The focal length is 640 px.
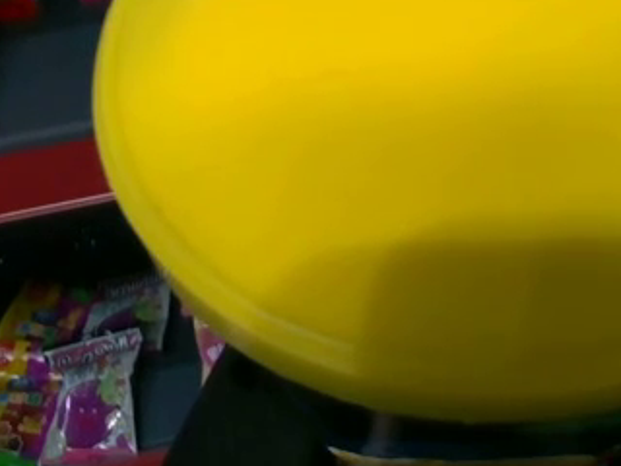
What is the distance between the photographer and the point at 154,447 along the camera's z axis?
712 millimetres

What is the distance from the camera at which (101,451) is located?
0.718 metres

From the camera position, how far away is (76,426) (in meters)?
0.737

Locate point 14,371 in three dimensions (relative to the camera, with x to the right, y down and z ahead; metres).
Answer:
(-0.345, 0.165, 0.816)

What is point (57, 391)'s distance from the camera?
769 millimetres

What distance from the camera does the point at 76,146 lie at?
39.3 cm

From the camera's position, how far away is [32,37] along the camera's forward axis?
19.72 inches

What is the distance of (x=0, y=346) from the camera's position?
0.843 metres

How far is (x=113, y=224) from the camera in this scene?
2.909 ft

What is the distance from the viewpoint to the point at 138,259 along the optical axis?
0.892m
